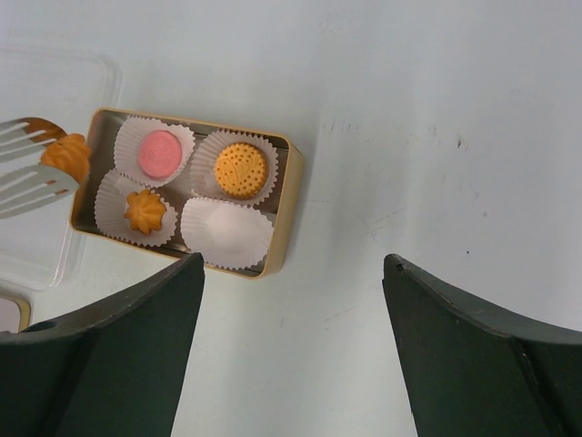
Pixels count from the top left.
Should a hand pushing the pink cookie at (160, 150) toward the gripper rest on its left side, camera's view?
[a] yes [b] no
[a]

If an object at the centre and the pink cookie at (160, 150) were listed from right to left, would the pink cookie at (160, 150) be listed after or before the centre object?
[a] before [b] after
[b]

